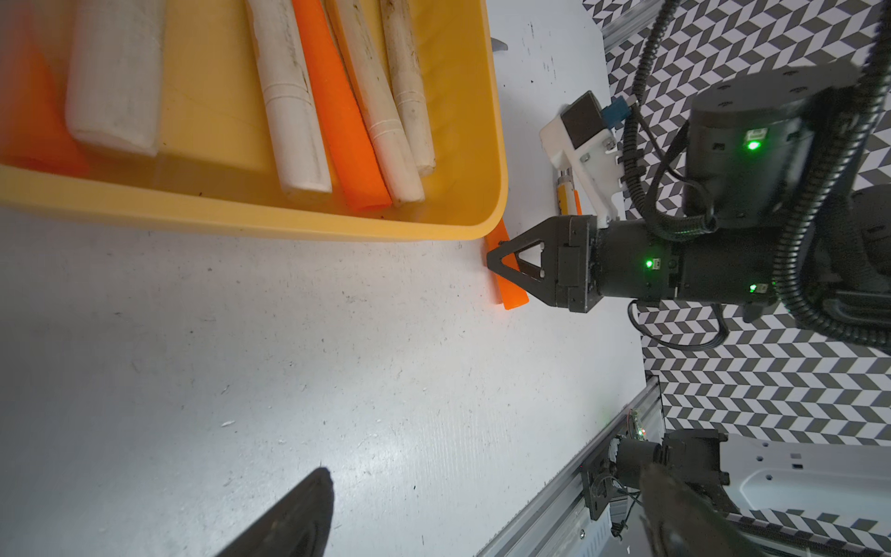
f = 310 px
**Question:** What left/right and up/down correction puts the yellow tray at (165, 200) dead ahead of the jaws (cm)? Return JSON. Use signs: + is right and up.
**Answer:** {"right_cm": -9, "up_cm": 7}

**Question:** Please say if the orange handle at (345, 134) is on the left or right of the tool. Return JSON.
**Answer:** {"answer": "left"}

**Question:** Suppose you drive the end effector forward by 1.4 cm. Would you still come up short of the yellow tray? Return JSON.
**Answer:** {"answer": true}

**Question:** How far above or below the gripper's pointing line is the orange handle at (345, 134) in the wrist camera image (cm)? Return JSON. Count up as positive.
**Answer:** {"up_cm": 8}

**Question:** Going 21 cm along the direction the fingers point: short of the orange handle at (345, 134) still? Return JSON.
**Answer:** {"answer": false}

